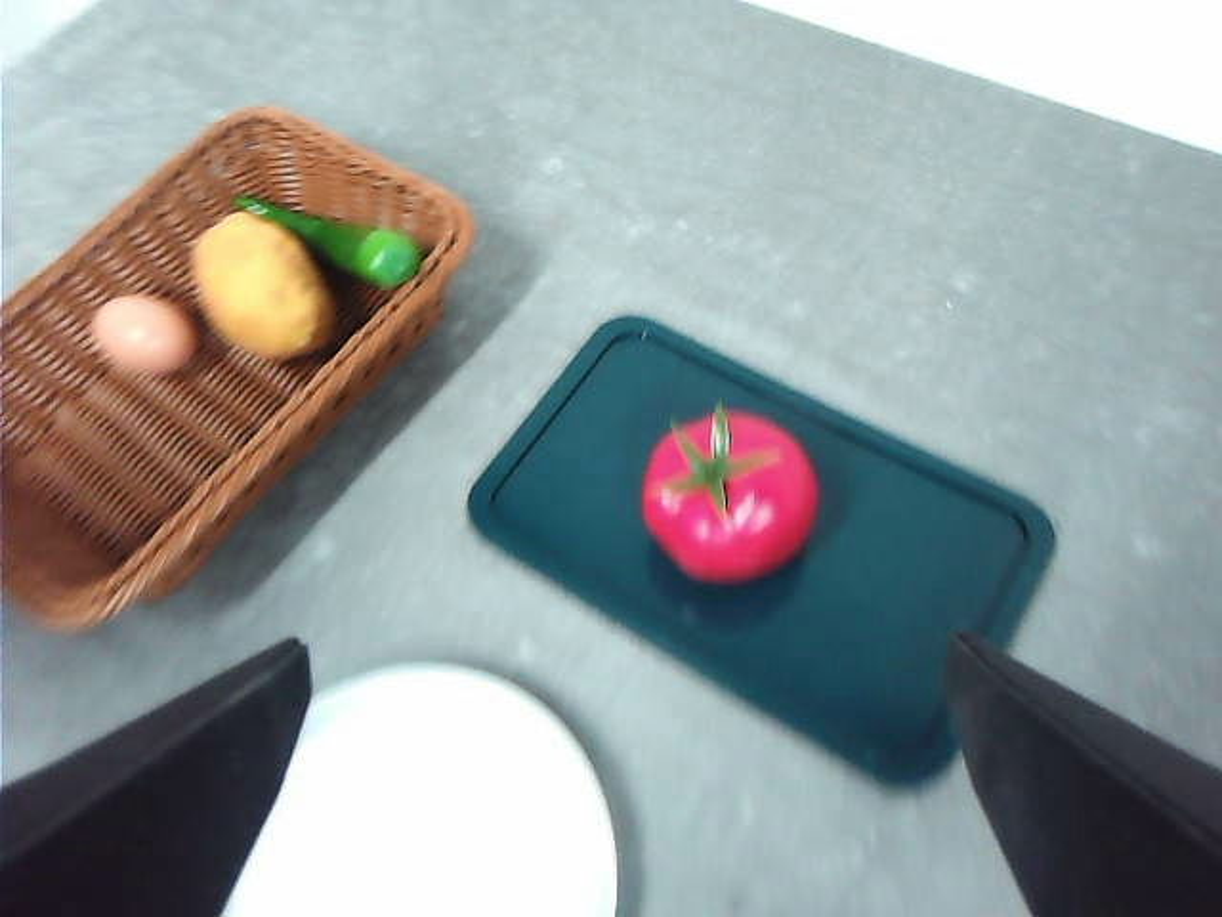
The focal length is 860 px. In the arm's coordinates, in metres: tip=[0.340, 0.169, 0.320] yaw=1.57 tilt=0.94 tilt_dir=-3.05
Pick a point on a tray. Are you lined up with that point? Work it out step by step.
Tray: pixel (898, 631)
Spot straight below the gripper: (706, 890)
Offset right in the picture ≈ 0.096 m
Offset up in the picture ≈ 0.109 m
Picture right, in the arm's axes = (cos(yaw), sin(yaw)) = (cos(1.57), sin(1.57)) = (0.001, 1.000)
Picture up, in the arm's axes = (-sin(yaw), cos(yaw)) = (-1.000, 0.001)
Move = offset right · picture right + offset up · picture up = 0.096 · (0.001, 1.000) + 0.109 · (-1.000, 0.001) = (-0.109, 0.096) m
Goal = tip + move = (0.340, 0.169) + (-0.109, 0.096) = (0.231, 0.265) m
Distance to move = √((-0.109)² + 0.096²) = 0.145 m
Lined up (within 0.02 m)? 0.145 ≥ 0.02, so no
